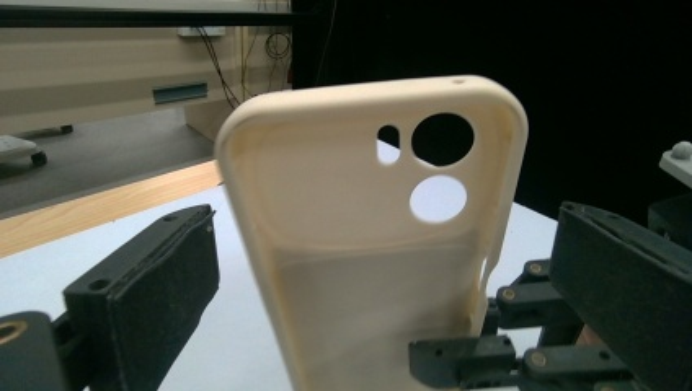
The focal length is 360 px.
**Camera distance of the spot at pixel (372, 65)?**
58.9 inches

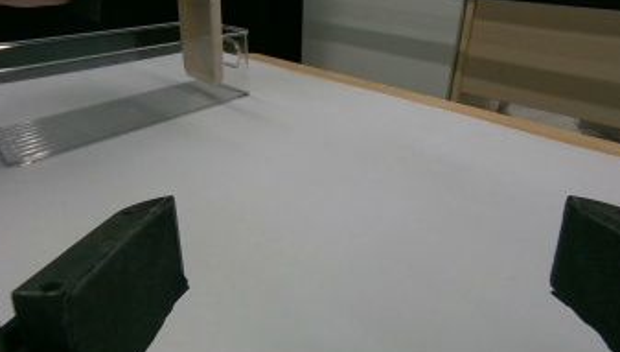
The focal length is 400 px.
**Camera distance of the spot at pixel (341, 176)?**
12.4 inches

